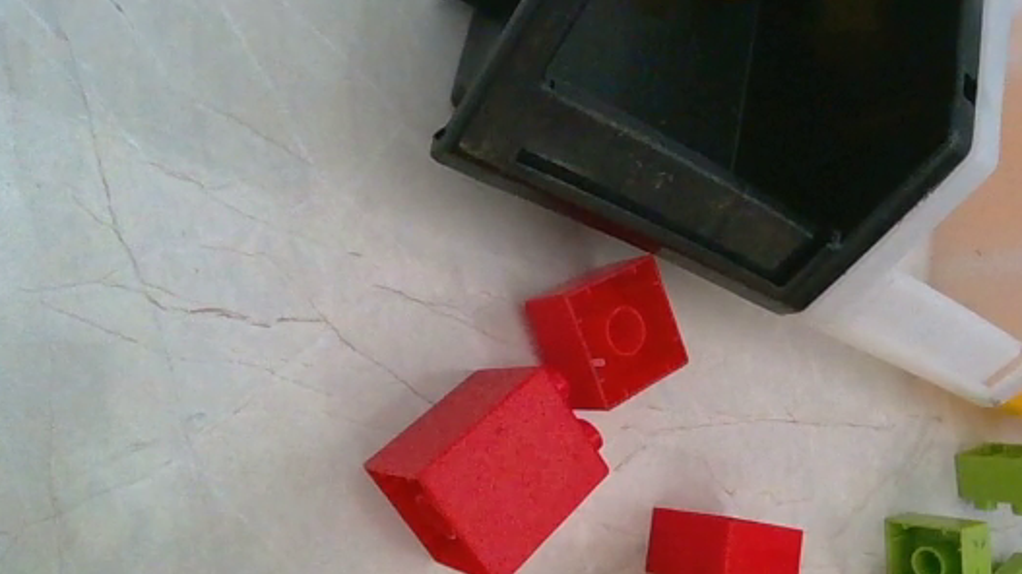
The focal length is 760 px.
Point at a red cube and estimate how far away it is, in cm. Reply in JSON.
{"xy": [497, 462], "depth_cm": 16.3}
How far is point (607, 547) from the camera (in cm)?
21.8
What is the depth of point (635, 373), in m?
0.199
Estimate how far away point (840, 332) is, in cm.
23.8
